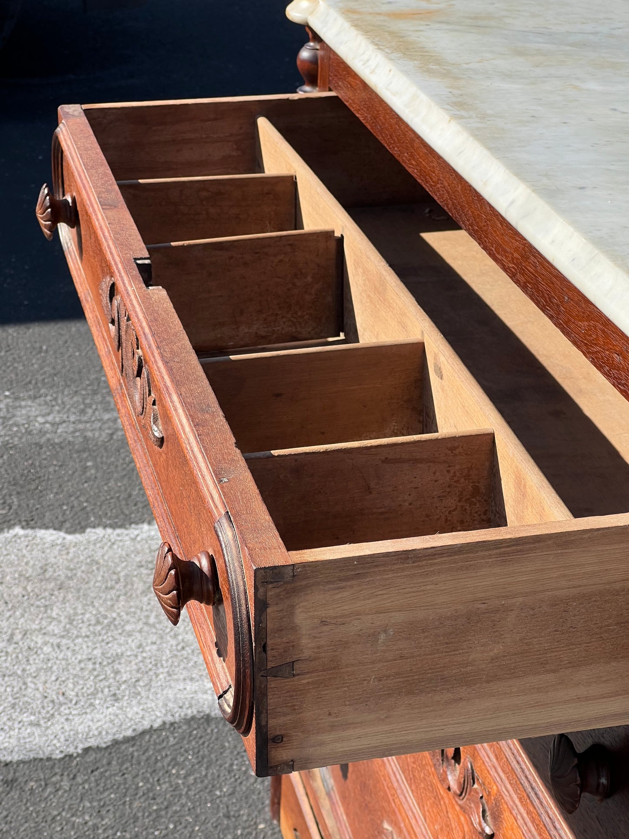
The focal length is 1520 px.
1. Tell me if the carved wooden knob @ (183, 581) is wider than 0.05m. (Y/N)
Y.
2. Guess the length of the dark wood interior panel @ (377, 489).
0.19m.
